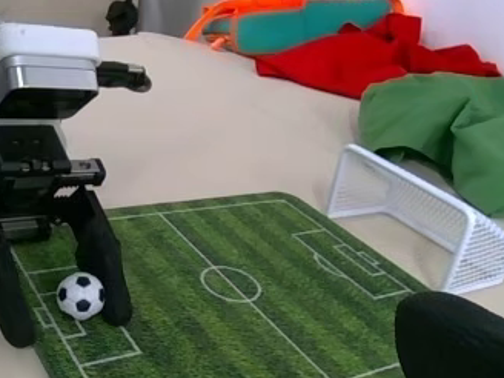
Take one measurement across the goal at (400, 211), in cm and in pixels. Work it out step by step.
Actual size: about 13.0 cm
Endpoints: (336, 168), (502, 280)
Size in pixels = sqrt((502 - 336)^2 + (280 - 168)^2) = 200 px
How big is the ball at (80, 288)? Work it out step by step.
Actual size: about 2.3 cm
Endpoints: (80, 272), (80, 320)
Size in pixels = 320 - 272 = 48 px
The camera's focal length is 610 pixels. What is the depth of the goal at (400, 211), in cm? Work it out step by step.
Distance = focal length * actual size / size in pixels = 610 * 13.0 / 200 = 39.6 cm
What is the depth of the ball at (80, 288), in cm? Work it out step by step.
Distance = focal length * actual size / size in pixels = 610 * 2.3 / 48 = 29.2 cm
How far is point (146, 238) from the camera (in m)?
0.373
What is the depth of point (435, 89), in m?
0.568
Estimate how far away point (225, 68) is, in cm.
81.4
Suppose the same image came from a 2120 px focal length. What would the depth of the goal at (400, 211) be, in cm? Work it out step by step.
Distance = focal length * actual size / size in pixels = 2120 * 13.0 / 200 = 137.8 cm
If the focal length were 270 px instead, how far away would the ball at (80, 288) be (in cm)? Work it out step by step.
Distance = focal length * actual size / size in pixels = 270 * 2.3 / 48 = 12.9 cm
